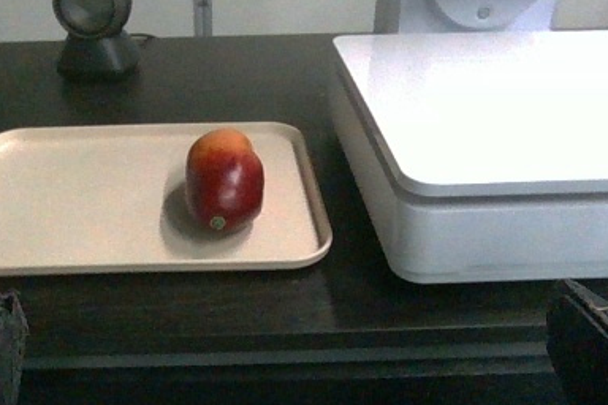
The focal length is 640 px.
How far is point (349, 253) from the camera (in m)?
0.456
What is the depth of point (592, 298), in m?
0.092
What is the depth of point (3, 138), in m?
0.611
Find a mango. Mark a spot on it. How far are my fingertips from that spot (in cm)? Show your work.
Where the fingertips would meet: pixel (281, 322), depth ~ 10.0 cm
Mango: pixel (227, 181), depth ~ 45.5 cm
Ahead = object depth - fingertip depth = 45.5 - 10.0 = 35.5 cm
Right of the fingertips ~ -0.8 cm
Down from the fingertips ~ -2.1 cm
Distance = sqrt(ahead**2 + right**2 + down**2) = sqrt(35.5**2 + (-0.8)**2 + (-2.1)**2) = 35.6 cm
